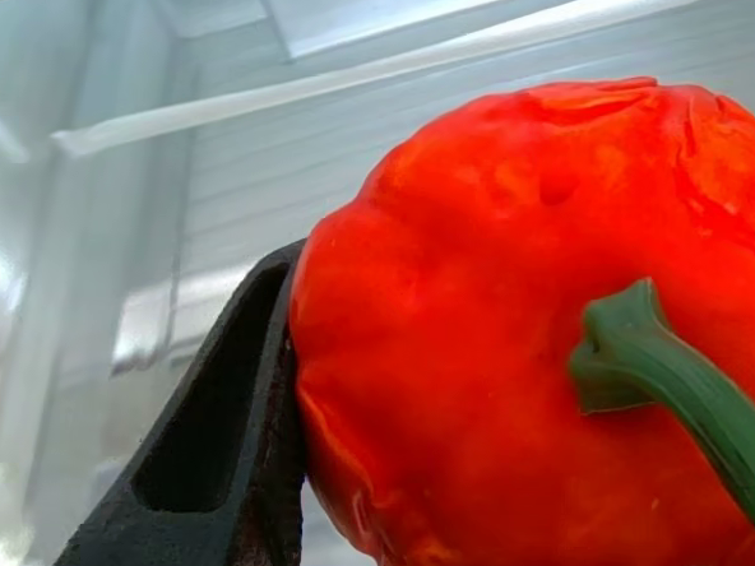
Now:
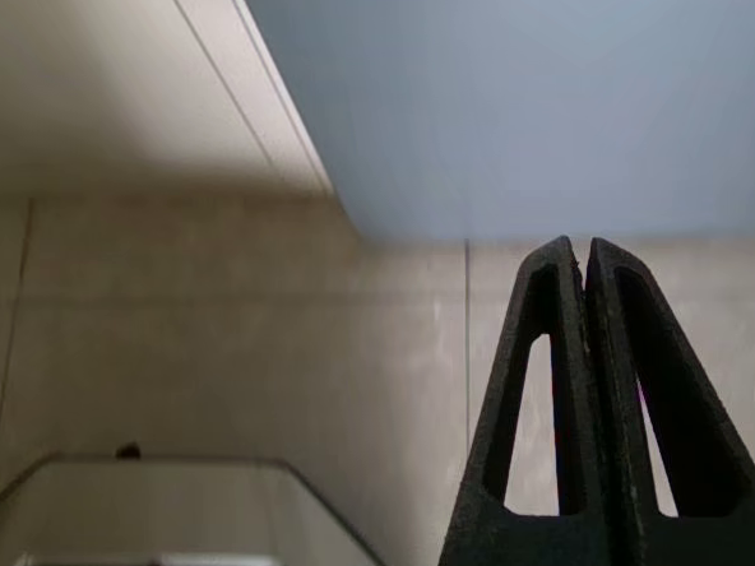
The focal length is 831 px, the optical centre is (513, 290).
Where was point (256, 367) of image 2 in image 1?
out of view
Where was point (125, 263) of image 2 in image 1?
out of view
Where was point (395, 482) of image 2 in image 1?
out of view
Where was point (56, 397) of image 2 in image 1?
out of view
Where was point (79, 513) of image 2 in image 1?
out of view
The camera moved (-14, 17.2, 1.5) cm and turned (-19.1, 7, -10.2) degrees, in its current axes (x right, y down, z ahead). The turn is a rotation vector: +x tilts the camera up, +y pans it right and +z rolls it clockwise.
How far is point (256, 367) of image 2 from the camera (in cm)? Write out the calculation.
In image 1: out of view, so can't triangulate
Estimated depth ≈ 111.3 cm
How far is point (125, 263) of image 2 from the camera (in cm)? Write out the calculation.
In image 1: out of view, so can't triangulate
Estimated depth ≈ 114.6 cm
